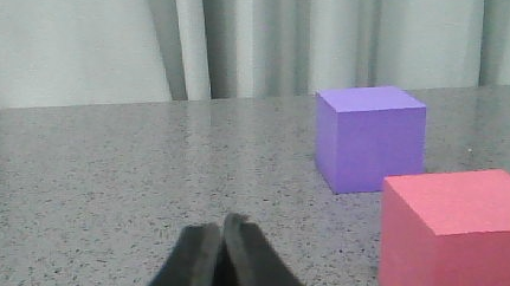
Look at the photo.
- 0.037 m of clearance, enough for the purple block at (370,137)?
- No.
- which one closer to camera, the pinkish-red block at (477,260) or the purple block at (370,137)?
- The pinkish-red block.
